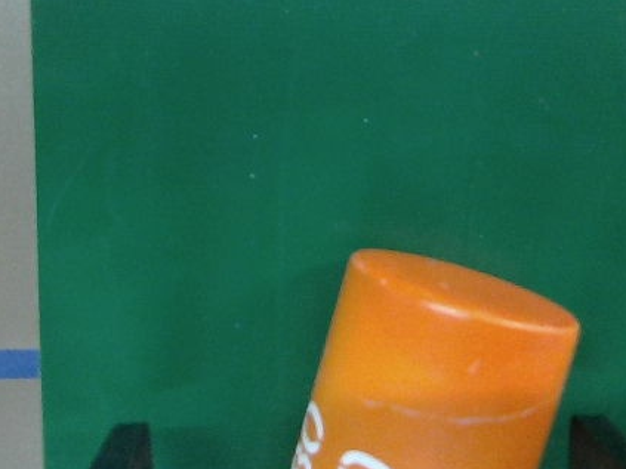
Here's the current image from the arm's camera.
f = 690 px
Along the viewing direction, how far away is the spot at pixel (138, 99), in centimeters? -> 14.6 cm
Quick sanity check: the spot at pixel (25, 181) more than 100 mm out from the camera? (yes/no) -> yes
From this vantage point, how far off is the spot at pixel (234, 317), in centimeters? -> 15.6 cm
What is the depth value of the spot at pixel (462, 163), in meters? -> 0.150 m
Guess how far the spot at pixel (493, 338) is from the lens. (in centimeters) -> 12.1 cm
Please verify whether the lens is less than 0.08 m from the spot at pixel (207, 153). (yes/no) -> no
